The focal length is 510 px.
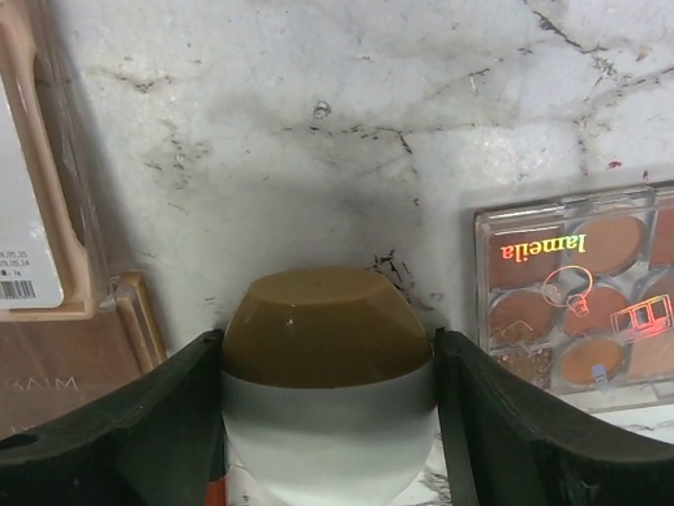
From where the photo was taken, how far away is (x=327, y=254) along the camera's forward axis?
136 millimetres

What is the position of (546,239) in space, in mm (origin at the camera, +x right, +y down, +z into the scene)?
(53, -3, 127)

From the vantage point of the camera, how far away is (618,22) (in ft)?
0.35

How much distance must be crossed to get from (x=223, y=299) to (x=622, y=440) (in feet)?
0.35

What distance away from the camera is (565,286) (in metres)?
0.13

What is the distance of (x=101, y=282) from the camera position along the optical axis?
125 millimetres

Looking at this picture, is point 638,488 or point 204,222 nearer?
point 638,488

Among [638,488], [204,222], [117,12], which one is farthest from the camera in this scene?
[204,222]

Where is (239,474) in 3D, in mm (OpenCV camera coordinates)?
(-36, 81, 185)

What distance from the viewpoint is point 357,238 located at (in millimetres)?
134

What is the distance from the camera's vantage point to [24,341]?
0.14 meters

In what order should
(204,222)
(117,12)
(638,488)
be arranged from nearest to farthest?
(638,488) < (117,12) < (204,222)

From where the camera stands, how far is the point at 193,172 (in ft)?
0.41

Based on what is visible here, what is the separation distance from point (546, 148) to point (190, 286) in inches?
3.88

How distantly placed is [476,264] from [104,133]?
0.10 m

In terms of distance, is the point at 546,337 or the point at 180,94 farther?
the point at 546,337

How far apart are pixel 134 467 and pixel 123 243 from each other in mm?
69

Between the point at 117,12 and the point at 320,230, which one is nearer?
the point at 117,12

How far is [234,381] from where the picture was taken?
0.13 m

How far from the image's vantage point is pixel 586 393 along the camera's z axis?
152mm

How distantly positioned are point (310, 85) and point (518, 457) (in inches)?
3.35

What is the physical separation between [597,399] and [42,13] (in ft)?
0.57

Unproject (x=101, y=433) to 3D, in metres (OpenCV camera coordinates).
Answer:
(-0.036, 0.028, 0.078)
